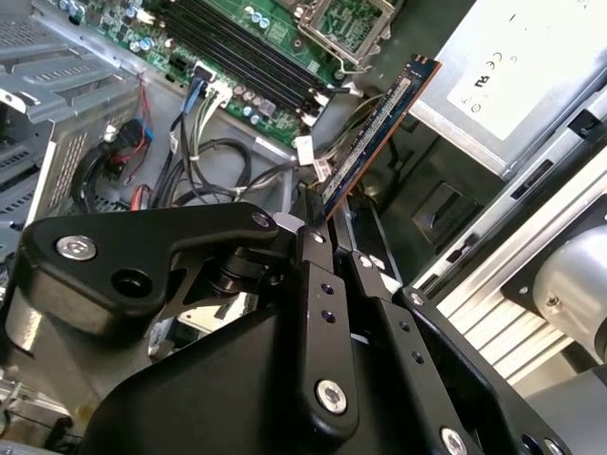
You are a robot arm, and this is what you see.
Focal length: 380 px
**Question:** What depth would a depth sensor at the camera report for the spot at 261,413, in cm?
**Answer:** 6.3 cm

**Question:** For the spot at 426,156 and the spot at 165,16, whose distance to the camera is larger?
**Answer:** the spot at 426,156

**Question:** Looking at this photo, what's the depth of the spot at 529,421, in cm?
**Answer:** 8.2 cm

